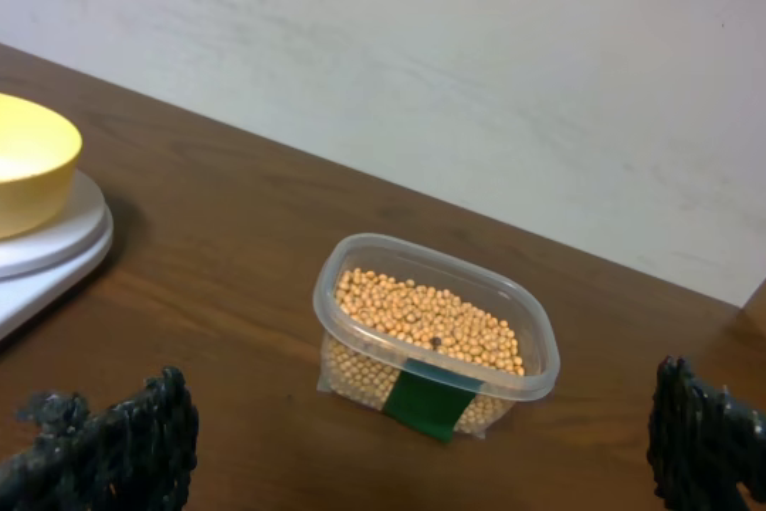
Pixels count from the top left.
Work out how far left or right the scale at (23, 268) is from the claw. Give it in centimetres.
22.3 centimetres left.
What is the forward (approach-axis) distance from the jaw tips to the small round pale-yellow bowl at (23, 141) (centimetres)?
22.8 centimetres.
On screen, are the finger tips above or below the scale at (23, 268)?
Below.
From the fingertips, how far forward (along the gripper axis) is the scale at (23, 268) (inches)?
6.2 inches.
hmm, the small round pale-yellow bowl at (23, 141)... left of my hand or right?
Left.
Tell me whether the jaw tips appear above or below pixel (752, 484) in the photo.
Above.
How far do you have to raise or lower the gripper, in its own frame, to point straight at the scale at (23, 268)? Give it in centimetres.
4.4 centimetres down.
